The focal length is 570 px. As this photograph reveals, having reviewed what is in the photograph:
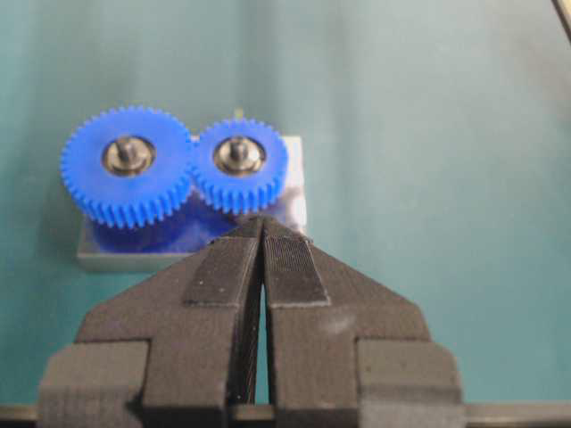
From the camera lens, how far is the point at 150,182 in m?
0.351

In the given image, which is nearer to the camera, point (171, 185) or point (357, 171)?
point (171, 185)

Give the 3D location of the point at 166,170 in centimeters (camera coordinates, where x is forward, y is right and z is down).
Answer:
(35.6, -6.8, -2.5)

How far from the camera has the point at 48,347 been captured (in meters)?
0.359

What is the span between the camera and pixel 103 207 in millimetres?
341

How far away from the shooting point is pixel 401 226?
0.417 metres

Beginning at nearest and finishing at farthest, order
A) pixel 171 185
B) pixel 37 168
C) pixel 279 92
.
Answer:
pixel 171 185
pixel 37 168
pixel 279 92

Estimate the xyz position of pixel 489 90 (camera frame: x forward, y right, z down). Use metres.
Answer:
(0.497, 0.188, -0.105)

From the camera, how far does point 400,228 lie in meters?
0.415

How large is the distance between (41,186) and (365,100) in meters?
0.271

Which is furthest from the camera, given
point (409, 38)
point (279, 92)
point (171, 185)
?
point (409, 38)

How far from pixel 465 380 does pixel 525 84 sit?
28.4 centimetres

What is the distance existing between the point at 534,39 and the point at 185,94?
1.097ft

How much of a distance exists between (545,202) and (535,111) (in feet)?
0.319

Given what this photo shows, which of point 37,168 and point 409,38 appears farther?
point 409,38

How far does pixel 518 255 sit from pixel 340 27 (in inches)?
10.62

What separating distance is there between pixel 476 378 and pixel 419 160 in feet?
0.570

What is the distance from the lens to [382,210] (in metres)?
0.424

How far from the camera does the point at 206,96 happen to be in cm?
48.3

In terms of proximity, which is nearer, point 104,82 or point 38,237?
point 38,237

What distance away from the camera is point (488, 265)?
1.316 ft

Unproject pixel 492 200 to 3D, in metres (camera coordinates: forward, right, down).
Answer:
(0.432, 0.165, -0.008)

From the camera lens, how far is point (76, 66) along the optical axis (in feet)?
1.634
